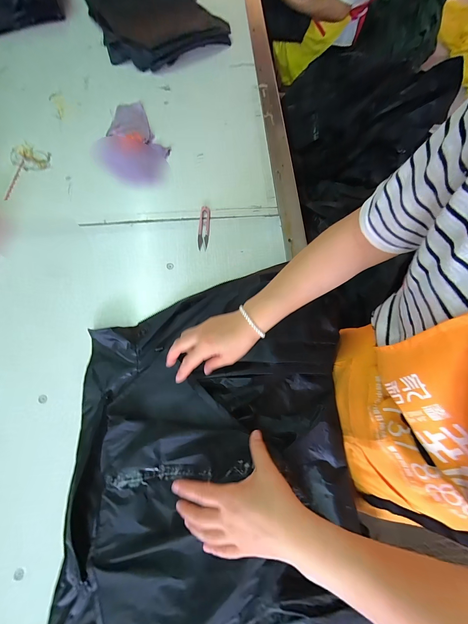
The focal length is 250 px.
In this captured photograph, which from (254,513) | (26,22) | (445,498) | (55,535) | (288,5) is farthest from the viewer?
(288,5)

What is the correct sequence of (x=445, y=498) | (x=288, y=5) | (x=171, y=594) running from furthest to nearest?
(x=288, y=5) → (x=171, y=594) → (x=445, y=498)

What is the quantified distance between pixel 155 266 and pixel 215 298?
0.486ft

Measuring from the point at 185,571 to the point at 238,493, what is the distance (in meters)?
0.180

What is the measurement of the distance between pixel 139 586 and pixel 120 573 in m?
0.031

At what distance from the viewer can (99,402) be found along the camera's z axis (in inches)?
16.58

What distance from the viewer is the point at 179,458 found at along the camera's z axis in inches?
15.12

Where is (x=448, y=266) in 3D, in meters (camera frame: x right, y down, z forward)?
(0.174, -0.037, 0.210)

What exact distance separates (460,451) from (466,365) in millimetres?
104

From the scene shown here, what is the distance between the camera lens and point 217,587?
12.77 inches

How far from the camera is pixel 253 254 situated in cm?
52.7

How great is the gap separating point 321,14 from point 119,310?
173.7cm

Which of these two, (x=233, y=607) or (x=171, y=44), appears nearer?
(x=233, y=607)

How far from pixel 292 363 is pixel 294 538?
0.228 m

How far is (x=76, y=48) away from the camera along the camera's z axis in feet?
2.223

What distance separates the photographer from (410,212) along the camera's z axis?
259 millimetres

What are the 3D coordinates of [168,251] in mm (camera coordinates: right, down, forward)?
(-139, -126, 522)

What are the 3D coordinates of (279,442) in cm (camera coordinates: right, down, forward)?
(7.4, 21.5, 42.0)

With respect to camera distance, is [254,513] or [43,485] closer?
[254,513]

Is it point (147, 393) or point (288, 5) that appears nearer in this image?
point (147, 393)

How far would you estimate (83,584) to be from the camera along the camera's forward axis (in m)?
0.354

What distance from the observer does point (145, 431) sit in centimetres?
40.3

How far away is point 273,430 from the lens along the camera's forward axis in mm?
425
